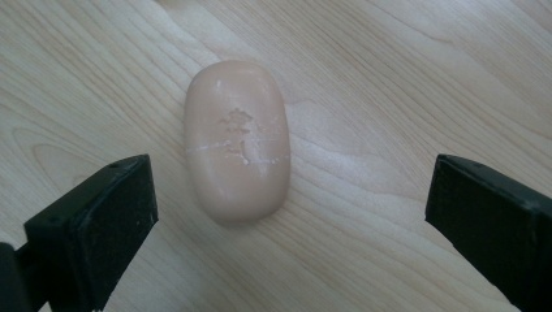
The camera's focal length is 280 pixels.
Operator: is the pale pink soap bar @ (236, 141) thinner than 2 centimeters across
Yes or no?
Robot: no
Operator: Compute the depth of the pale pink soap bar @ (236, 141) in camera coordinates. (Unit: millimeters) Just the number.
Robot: 147
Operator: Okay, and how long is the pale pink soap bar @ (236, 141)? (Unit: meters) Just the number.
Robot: 0.088
